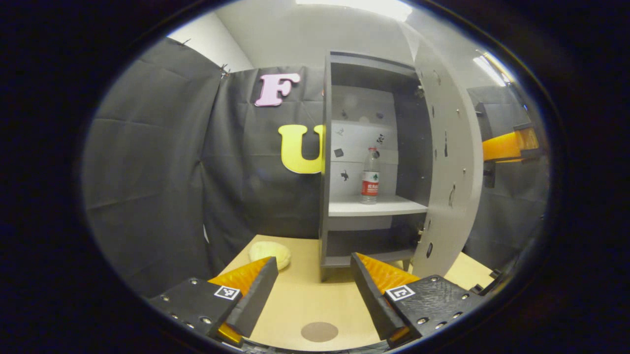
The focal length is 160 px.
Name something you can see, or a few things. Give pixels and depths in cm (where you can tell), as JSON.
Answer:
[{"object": "coaster", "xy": [319, 331]}, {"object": "counter", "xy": [315, 304]}, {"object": "bottle", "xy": [370, 175], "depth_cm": 53.5}]

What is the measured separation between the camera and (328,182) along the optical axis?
42.4 centimetres

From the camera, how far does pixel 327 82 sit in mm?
390

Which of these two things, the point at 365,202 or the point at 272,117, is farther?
the point at 272,117

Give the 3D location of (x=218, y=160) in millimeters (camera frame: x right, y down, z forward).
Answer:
(-591, -142, 830)

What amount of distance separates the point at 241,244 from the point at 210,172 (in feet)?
1.867

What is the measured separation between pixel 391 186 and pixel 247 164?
0.796m

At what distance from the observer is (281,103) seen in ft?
2.822

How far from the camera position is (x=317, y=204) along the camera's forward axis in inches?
34.82

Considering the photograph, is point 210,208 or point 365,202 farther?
point 210,208

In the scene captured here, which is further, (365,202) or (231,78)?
(231,78)

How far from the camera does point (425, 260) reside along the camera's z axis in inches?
14.73

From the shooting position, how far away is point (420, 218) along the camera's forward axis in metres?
0.479

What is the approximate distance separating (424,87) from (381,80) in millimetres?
214

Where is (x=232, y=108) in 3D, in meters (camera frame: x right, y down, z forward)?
(-0.543, -0.535, 0.834)

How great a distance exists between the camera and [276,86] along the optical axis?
2.814 ft

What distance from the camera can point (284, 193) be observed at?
2.838 feet

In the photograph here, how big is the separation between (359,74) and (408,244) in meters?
0.838
